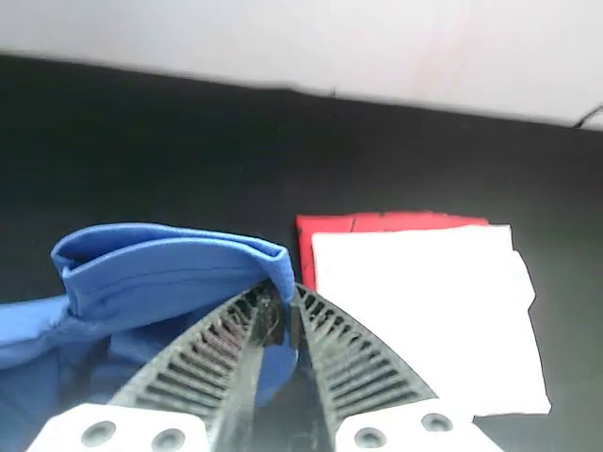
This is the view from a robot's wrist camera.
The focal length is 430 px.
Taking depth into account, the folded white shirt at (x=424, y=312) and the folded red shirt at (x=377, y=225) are 3 inches apart.
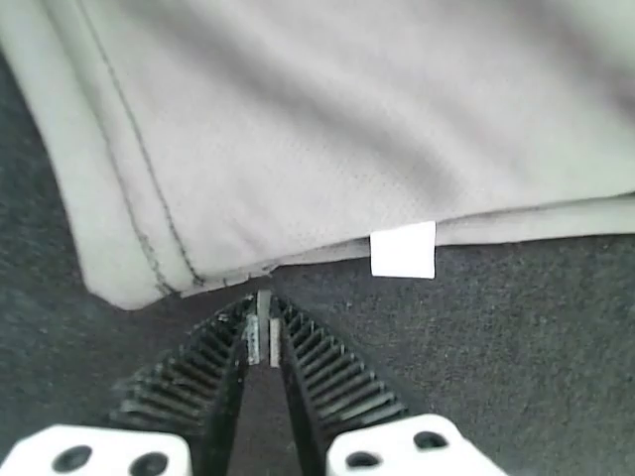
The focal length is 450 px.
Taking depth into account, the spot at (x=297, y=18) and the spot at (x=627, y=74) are 4 inches apart.
